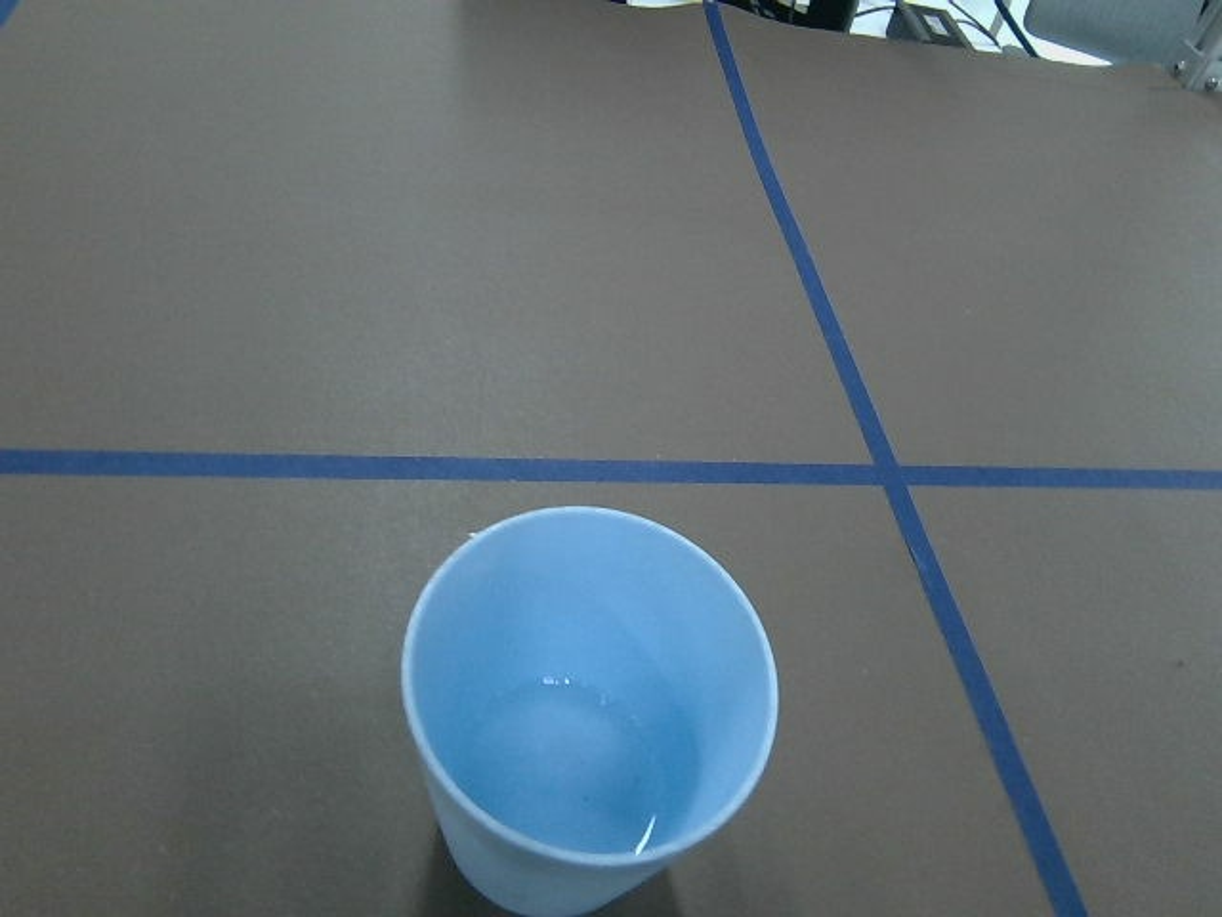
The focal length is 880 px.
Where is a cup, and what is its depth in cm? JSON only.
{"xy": [592, 673], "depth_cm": 24.2}
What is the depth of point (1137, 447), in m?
0.380
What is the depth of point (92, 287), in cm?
33.4
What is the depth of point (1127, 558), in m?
0.337
